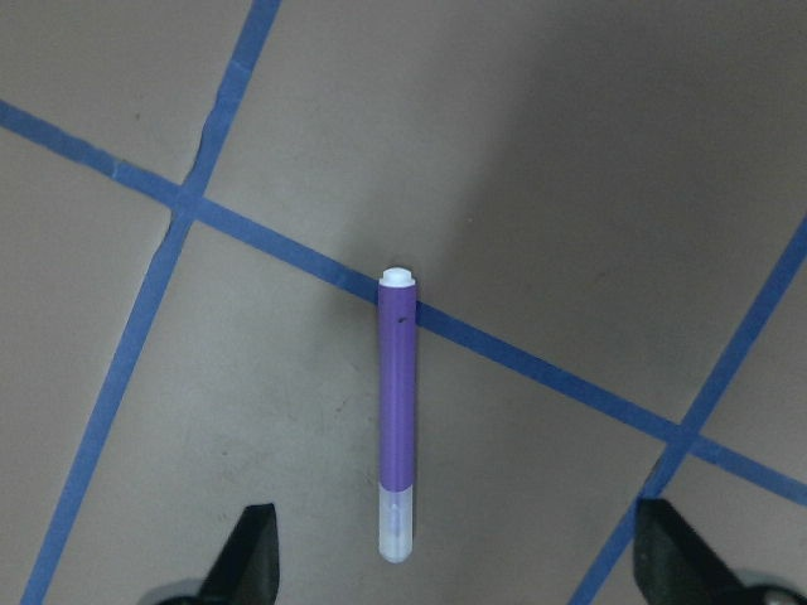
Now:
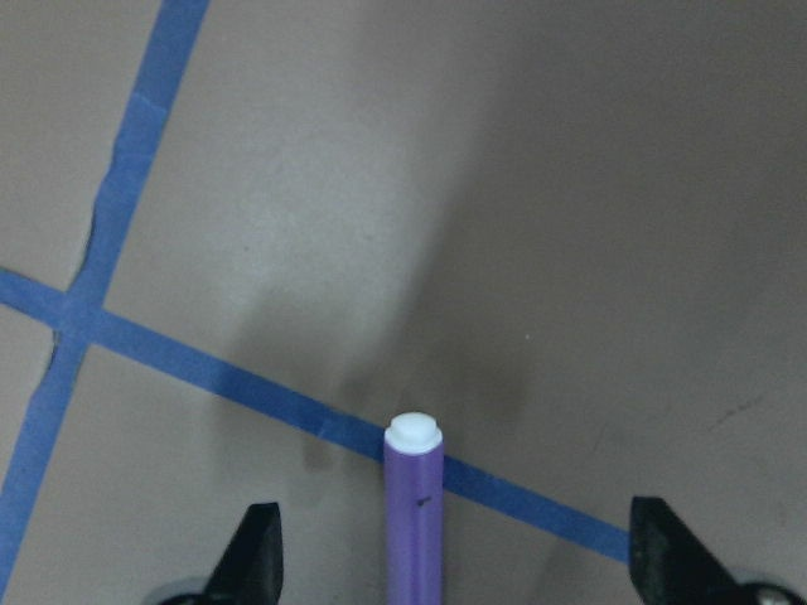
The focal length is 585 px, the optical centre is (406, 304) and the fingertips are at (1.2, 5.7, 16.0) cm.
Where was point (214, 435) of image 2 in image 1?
[269, 283]
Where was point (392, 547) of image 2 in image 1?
[383, 357]
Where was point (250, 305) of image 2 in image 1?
[297, 195]
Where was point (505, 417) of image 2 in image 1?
[457, 275]
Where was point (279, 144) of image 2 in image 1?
[318, 93]
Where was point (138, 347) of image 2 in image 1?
[224, 223]
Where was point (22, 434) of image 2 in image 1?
[145, 281]
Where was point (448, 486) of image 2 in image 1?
[420, 321]
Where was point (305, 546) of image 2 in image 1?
[326, 365]
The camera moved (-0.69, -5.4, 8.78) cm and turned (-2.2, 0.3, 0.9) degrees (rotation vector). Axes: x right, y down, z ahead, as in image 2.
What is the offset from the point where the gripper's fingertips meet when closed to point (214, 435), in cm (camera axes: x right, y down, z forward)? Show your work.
In image 1: (269, 283)
Lens distortion: small
Without the rotation = (269, 283) rotated by (2.2, -0.3, -0.9) degrees = (265, 263)
Parallax in y = 263 − 435 = -172 px
Pixels from centre = 263 − 304 = -41 px
Depth = (focal length × move down − pixels from centre × move ahead) ÷ parallax = (585 × (-5.4) − (-41) × 8.78) ÷ (-172) = (-3159 − (-359.98)) ÷ (-172) = -2799.02 ÷ (-172) = 16.3 cm
Right of the camera = (x − centre x) × depth ÷ focal length = (214 − 406) × 16.3 ÷ 585 = -5.3 cm
Down from the camera = (y − centre y) × depth ÷ focal length = (435 − 304) × 16.3 ÷ 585 = 3.7 cm
Offset = (right, down, depth) − fingertips = (-5.3, 3.7, 16.3) − (1.2, 5.7, 16.0) = (-6.5, -2.0, 0.3) cm
Would the fingertips close on that exact spot? no
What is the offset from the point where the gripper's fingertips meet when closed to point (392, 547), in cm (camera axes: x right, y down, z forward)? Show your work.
In image 1: (383, 357)
Lens distortion: small
Without the rotation = (383, 357) rotated by (2.2, -0.3, -0.9) degrees = (381, 335)
Parallax in y = 335 − 547 = -212 px
Pixels from centre = 335 − 304 = 31 px
Depth = (focal length × move down − pixels from centre × move ahead) ÷ parallax = (585 × (-5.4) − 31 × 8.78) ÷ (-212) = (-3159 − 272.18) ÷ (-212) = -3431.18 ÷ (-212) = 16.2 cm
Right of the camera = (x − centre x) × depth ÷ focal length = (392 − 406) × 16.2 ÷ 585 = -0.4 cm
Down from the camera = (y − centre y) × depth ÷ focal length = (547 − 304) × 16.2 ÷ 585 = 6.7 cm
Offset = (right, down, depth) − fingertips = (-0.4, 6.7, 16.2) − (1.2, 5.7, 16.0) = (-1.6, 1.0, 0.2) cm
Would the fingertips close on that exact spot? yes
